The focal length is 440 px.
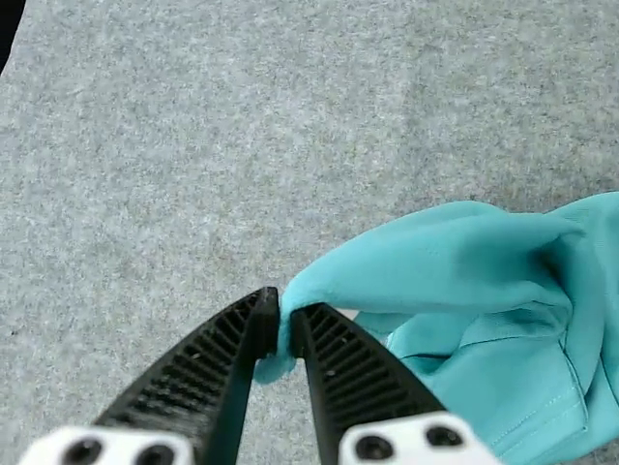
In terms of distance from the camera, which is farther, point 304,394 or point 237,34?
point 237,34

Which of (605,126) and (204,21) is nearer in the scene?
(605,126)

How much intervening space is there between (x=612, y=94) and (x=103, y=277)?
380 millimetres

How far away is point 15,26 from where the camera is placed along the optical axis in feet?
1.408

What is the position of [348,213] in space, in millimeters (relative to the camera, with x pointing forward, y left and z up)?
(298, -34, 10)

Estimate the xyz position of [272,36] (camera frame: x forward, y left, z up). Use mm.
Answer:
(337, 20, 146)

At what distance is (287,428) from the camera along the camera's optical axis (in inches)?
11.37

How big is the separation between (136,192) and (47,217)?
92 millimetres

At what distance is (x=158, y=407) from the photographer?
84mm

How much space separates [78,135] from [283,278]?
23.0 cm

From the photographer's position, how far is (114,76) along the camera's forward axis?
0.380 m

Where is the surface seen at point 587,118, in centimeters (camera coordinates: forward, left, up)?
(27.2, -17.9, 6.8)

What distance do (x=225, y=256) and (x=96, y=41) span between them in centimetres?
23.6

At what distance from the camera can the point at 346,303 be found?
135 millimetres

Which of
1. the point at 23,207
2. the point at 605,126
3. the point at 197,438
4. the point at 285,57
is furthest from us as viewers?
the point at 23,207

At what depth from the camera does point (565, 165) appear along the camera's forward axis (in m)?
0.271

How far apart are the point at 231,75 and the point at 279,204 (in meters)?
0.113

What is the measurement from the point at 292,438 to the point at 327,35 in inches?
11.06

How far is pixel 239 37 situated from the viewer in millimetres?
346

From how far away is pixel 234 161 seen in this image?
1.090 feet

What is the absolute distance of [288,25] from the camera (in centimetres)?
33.4

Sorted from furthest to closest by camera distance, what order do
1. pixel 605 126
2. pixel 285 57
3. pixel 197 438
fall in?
pixel 285 57 > pixel 605 126 > pixel 197 438
